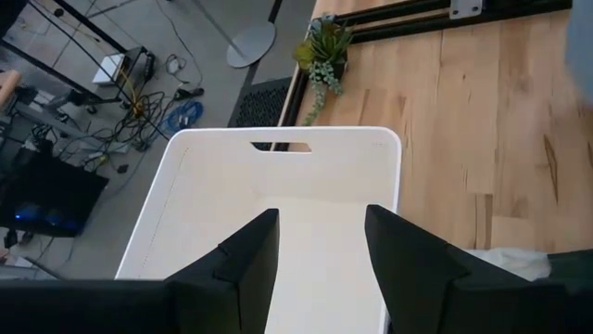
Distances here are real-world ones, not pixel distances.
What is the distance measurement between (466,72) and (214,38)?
2254mm

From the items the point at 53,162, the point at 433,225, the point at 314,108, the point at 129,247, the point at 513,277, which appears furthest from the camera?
the point at 53,162

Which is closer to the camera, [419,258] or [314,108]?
[419,258]

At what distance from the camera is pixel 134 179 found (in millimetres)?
2101

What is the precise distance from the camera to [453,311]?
57 millimetres

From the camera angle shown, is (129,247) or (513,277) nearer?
(513,277)

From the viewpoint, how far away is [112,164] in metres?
2.30

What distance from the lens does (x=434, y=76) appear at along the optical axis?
535 mm

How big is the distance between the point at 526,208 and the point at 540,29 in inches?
12.02

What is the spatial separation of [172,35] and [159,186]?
2805 mm

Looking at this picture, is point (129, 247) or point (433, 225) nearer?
point (129, 247)

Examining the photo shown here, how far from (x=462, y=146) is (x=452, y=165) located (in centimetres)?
3.6

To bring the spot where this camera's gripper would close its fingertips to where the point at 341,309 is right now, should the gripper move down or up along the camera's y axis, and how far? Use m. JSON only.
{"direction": "down", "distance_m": 0.178}

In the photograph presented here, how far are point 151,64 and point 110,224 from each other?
140.9cm

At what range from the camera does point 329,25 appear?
0.56 meters

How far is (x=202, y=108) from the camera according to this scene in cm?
206.2

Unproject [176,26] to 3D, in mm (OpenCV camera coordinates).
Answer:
(-1126, -1318, 2738)

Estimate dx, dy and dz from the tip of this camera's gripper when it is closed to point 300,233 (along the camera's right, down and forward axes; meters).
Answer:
(-0.007, 0.086, 0.389)

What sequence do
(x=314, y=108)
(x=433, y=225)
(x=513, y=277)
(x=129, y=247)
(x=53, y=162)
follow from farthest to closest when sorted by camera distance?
1. (x=53, y=162)
2. (x=314, y=108)
3. (x=433, y=225)
4. (x=129, y=247)
5. (x=513, y=277)

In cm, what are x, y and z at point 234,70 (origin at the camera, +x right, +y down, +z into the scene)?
(-44.2, -68.3, 206.8)

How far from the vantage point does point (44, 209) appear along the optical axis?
1969mm

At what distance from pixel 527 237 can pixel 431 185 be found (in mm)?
136

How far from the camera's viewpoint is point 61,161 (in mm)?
2023

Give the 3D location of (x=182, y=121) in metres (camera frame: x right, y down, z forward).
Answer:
(-0.811, -0.341, 2.092)

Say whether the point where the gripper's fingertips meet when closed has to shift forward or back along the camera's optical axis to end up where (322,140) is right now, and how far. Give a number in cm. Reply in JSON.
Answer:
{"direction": "forward", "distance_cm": 22.1}

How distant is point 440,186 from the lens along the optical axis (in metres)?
0.45

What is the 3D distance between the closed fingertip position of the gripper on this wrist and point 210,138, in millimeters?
313
